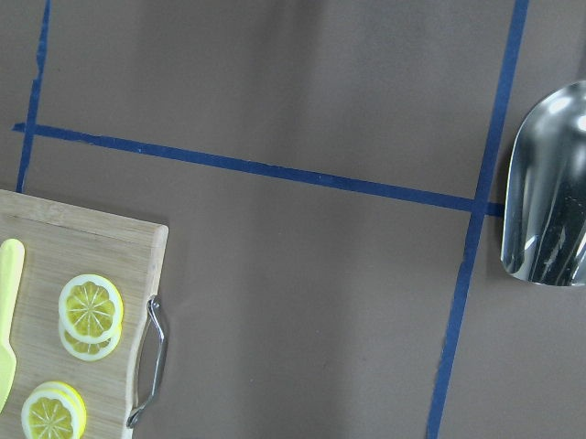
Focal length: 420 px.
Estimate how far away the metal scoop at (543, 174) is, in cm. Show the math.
True span ≈ 13.3 cm
Edges: (543, 99), (543, 283)
Span in pixels = 283 - 99 = 184 px
Distance from the camera = focal length · true span / span in pixels = 420 · 13.3 / 184 = 30.4 cm
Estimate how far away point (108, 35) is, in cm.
37.7
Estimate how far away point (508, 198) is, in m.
0.307
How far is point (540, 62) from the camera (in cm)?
31.8
